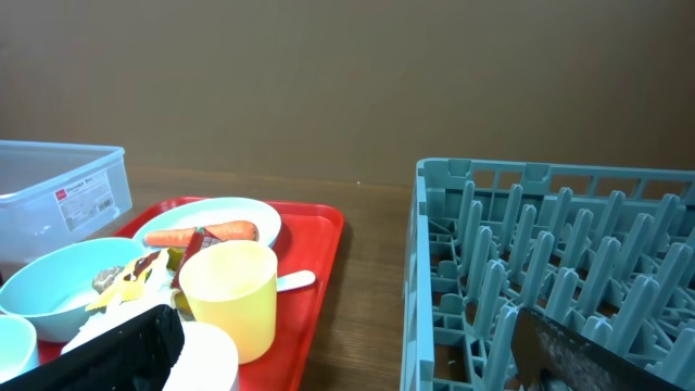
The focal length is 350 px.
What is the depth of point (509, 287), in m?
0.38
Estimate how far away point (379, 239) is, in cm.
47.4
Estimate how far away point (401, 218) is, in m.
0.52
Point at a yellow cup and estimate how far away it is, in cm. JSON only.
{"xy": [228, 277], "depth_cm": 31.5}
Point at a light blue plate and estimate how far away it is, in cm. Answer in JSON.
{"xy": [213, 211], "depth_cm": 52.6}
